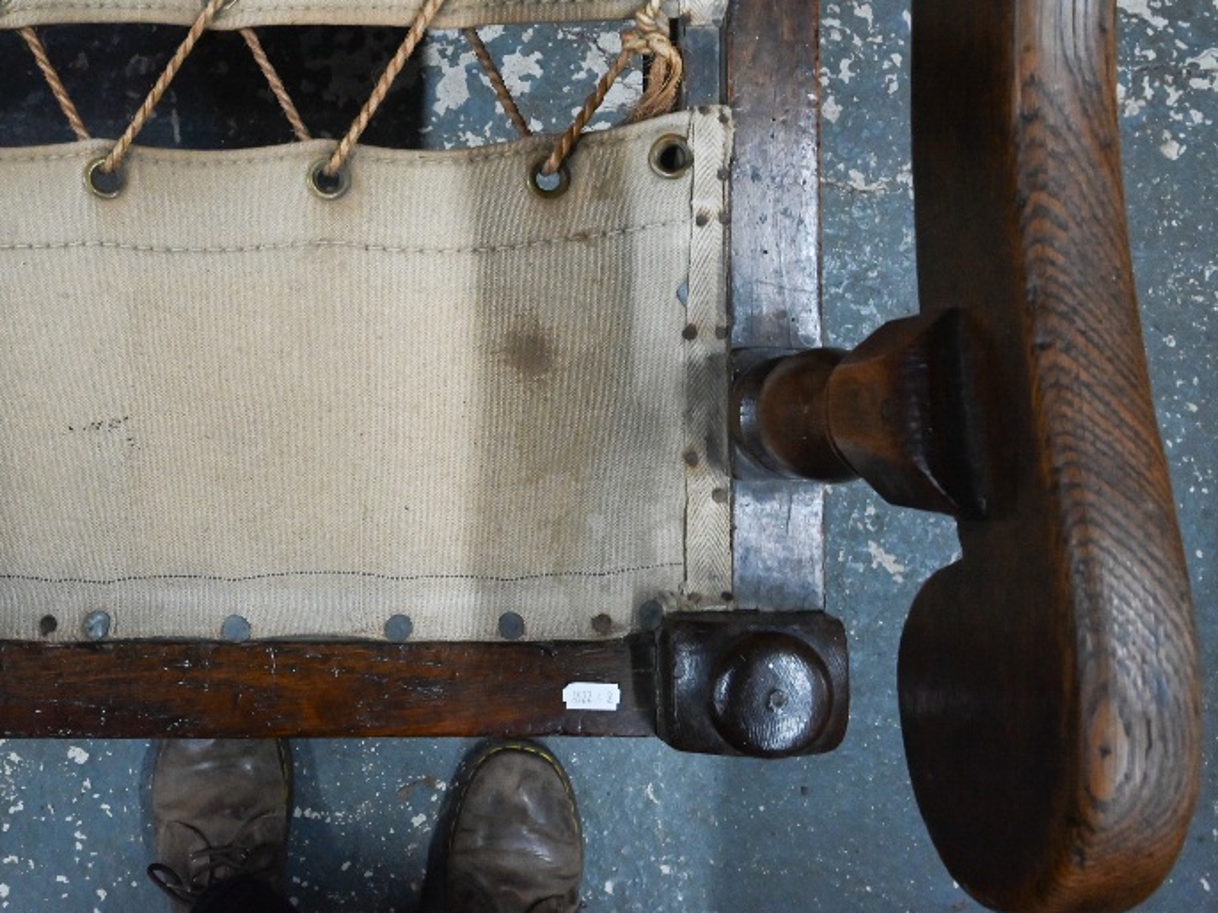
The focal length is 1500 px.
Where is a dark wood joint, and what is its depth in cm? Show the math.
Position in the image: (874, 416)
Edges: (734, 400), (980, 427)
Size in pixels = √((980 - 734)² + (427 - 400)²) = 247 px
Physical size ≈ 11.0 cm
Depth = focal length × physical size / size in pixels = 1500 × 11.0 / 247 = 66.8 cm
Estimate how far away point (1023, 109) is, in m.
0.585
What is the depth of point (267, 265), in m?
0.900
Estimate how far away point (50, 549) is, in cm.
89.9
